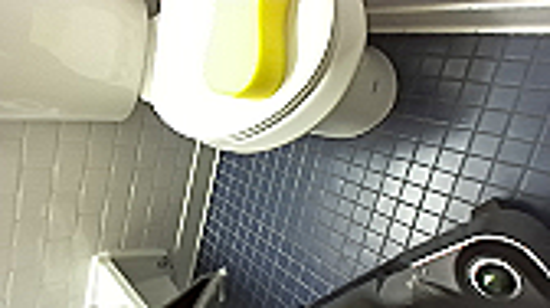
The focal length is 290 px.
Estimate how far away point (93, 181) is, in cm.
91.5
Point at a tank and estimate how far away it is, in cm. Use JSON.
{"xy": [67, 57], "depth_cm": 62.6}
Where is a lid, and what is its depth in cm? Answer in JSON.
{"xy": [188, 50], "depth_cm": 59.2}
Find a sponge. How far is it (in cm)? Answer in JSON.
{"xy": [247, 44], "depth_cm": 39.5}
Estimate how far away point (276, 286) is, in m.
0.966
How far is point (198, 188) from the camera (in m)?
1.198
